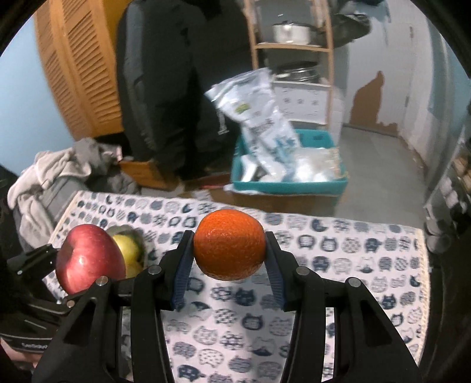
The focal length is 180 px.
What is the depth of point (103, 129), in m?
0.777
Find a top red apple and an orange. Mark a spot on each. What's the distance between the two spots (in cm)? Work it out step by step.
Top red apple: pixel (89, 254), depth: about 9.9 cm
Orange: pixel (229, 238), depth: about 9.5 cm
Offset in the image plane: about 10.5 cm
Depth offset = 9.9 - 9.5 = 0.4 cm
Total distance = sqrt(offset in the image plane^2 + depth offset^2) = sqrt(10.5^2 + 0.4^2) = 10.5 cm
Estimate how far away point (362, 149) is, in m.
1.045
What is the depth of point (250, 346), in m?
0.223
